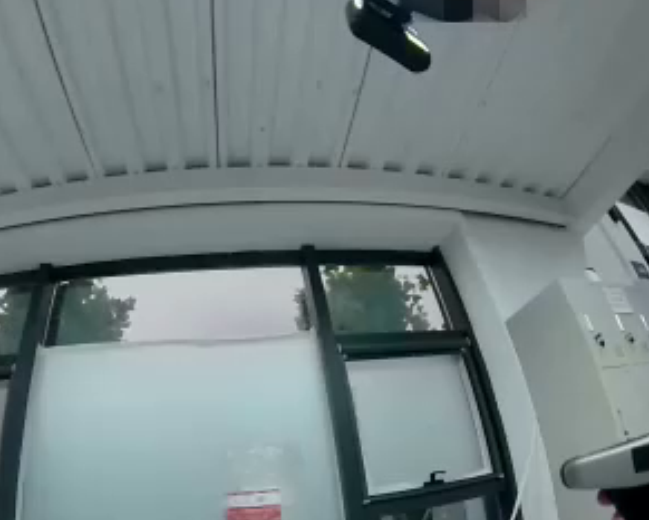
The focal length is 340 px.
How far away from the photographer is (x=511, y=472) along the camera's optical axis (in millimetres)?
1505

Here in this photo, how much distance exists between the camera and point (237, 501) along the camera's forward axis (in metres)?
0.761

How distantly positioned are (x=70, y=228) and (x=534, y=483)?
2.845 meters

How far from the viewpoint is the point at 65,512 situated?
967 millimetres

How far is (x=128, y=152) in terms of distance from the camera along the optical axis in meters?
1.754

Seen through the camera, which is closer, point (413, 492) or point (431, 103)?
point (413, 492)

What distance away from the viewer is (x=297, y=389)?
1.658 m

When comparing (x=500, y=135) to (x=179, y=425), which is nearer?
(x=179, y=425)

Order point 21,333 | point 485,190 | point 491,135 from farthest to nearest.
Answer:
point 485,190 → point 491,135 → point 21,333

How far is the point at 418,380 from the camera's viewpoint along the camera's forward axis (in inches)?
72.33

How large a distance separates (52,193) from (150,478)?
5.825ft

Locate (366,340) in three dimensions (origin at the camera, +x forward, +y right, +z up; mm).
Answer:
(1853, 240, -428)

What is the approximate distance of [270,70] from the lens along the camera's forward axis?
5.427 feet

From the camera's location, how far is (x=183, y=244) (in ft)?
6.518

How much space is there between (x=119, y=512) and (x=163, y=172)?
6.191ft

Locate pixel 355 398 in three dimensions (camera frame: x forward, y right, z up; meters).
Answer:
(1.683, 0.185, -0.702)

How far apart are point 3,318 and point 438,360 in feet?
9.161

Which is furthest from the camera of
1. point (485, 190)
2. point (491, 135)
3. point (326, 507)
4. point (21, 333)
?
point (485, 190)

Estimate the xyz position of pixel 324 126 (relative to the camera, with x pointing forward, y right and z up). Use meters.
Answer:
(1.954, 0.017, 0.745)

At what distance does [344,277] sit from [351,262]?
0.361 ft

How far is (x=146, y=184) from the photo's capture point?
1821 millimetres

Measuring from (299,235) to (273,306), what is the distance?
0.480m
